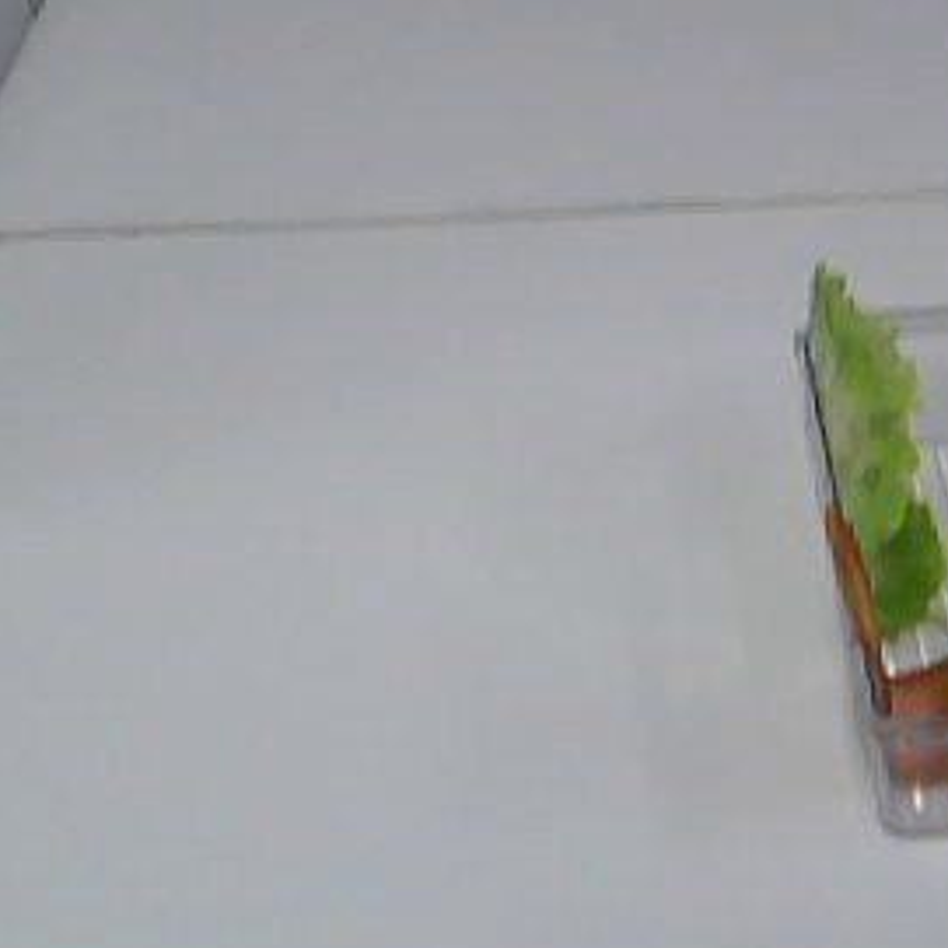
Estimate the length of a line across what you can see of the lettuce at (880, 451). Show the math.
Real size ≈ 10.5 cm
Endpoints: (848, 289), (915, 625)
Apparent size = √((915 − 848)² + (625 − 289)²) = 343 px
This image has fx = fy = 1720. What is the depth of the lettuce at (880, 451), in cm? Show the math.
Depth = focal length × real size ÷ apparent size = 1720 × 10.5 ÷ 343 = 52.7 cm
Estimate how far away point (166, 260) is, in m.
0.716
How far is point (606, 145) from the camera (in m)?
0.775
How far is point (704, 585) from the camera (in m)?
0.568
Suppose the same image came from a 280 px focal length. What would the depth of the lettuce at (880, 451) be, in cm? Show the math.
Depth = focal length × real size ÷ apparent size = 280 × 10.5 ÷ 343 = 8.6 cm
